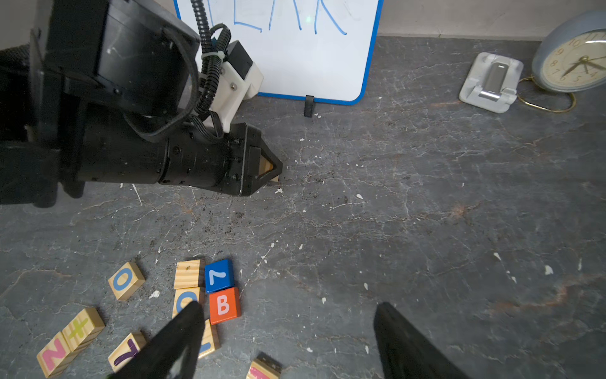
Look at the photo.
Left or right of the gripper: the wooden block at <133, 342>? left
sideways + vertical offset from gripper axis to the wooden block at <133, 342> left by 17.3 centimetres, down by 15.4 centimetres
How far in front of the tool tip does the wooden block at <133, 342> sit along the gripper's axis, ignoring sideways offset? 7.3 centimetres
